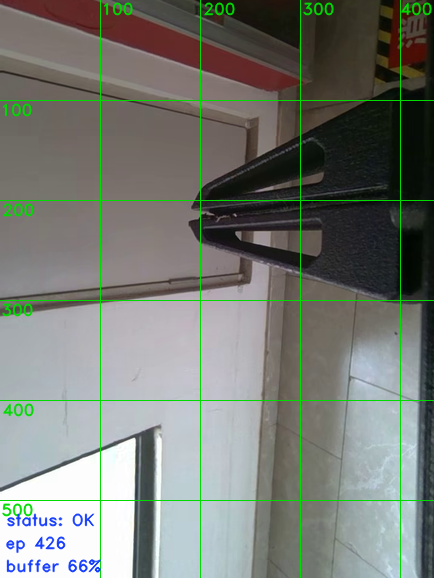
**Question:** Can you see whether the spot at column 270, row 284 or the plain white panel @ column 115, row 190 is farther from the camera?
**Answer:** the spot at column 270, row 284

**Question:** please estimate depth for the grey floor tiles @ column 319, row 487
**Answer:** 1.50 m

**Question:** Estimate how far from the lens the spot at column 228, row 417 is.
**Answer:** 1.44 m

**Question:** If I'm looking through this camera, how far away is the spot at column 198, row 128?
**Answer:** 1.16 m

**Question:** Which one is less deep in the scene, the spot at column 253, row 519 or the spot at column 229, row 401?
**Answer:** the spot at column 229, row 401

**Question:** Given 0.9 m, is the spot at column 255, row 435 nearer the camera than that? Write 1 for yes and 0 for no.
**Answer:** 0

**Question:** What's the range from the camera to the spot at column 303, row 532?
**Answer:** 1.58 m

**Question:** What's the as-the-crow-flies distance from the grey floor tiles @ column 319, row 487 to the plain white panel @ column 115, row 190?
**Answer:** 1.26 m

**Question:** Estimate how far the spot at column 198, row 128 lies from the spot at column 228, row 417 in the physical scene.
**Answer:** 0.99 m

